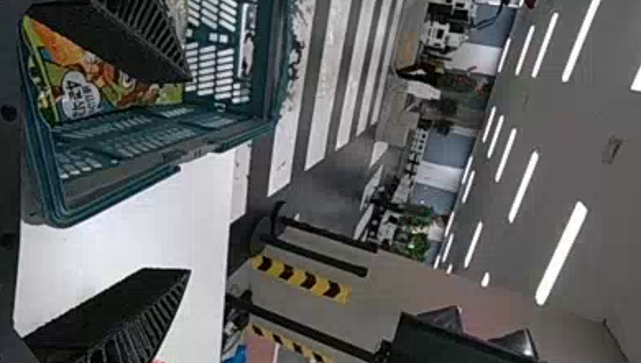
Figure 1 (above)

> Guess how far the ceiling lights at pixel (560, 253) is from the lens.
12.5 feet
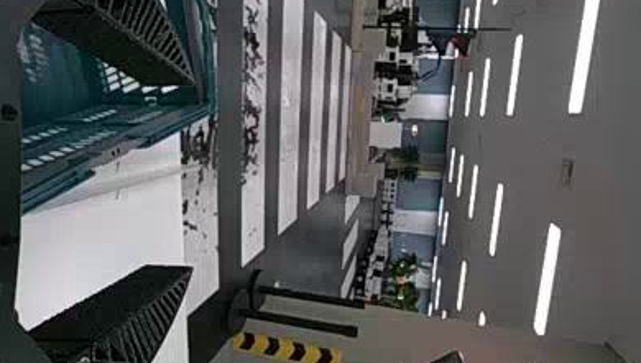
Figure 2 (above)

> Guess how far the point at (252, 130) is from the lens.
8.5 feet
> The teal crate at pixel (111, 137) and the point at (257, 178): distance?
8.1 feet
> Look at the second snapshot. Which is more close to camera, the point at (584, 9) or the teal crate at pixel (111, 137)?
the teal crate at pixel (111, 137)
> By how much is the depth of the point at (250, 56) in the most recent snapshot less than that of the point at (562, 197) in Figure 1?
5.8 feet
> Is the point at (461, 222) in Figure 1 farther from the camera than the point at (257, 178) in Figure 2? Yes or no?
yes
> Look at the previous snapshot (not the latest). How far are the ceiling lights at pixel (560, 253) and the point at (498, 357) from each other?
9.1 feet
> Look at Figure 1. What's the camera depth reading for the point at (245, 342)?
10.5 feet
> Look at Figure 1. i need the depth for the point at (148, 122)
1.3 feet
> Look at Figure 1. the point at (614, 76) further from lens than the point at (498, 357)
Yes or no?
yes
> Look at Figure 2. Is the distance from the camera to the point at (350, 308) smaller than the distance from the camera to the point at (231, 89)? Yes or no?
no
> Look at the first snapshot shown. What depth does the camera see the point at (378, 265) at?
10.1 feet
